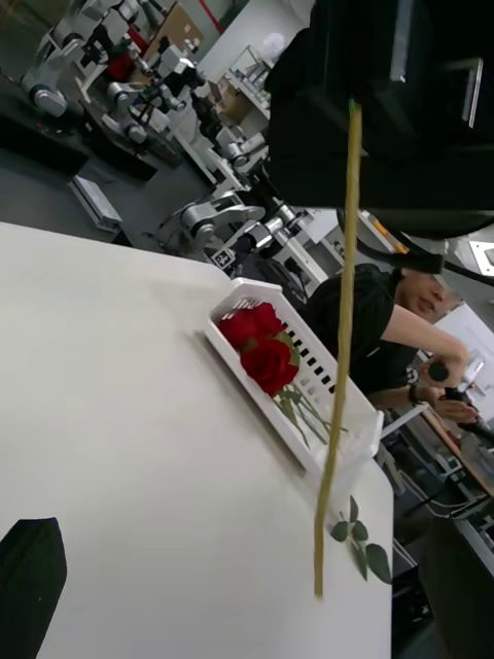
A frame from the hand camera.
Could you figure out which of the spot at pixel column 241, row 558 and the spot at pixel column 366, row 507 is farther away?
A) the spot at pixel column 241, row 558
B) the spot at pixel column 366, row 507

B

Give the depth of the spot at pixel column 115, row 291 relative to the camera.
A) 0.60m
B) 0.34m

A

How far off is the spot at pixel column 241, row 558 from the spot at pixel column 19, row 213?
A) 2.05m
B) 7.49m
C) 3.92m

A

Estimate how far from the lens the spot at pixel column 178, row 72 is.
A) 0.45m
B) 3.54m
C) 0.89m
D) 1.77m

B

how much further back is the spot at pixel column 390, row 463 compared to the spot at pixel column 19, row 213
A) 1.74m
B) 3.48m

A

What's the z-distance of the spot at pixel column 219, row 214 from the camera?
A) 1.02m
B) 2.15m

B

